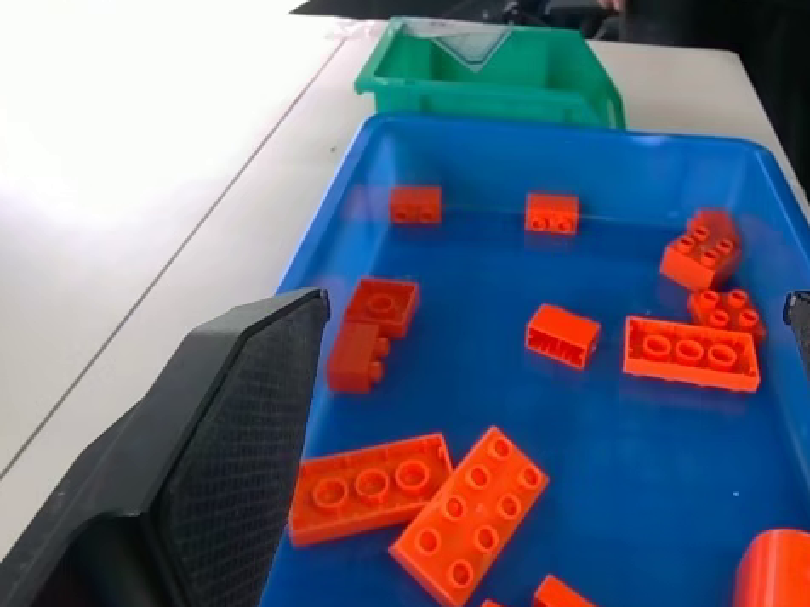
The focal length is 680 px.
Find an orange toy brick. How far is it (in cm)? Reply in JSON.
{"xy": [354, 492], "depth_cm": 25.0}
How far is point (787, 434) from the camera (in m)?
0.287
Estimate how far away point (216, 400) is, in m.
0.066
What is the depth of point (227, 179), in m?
0.443
